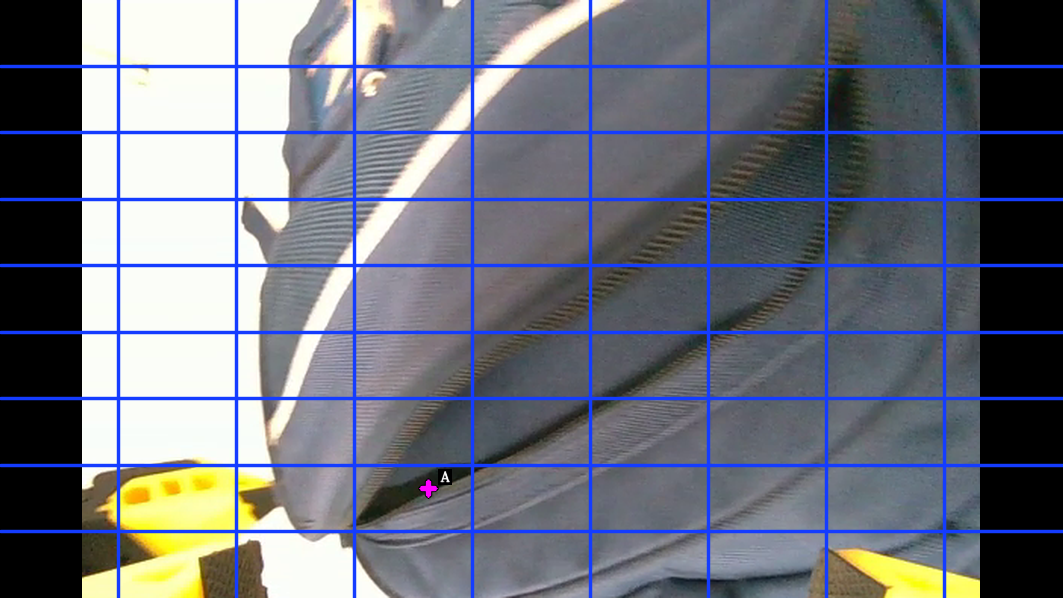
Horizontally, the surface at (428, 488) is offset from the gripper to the left.
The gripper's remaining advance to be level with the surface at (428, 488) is 100 mm.
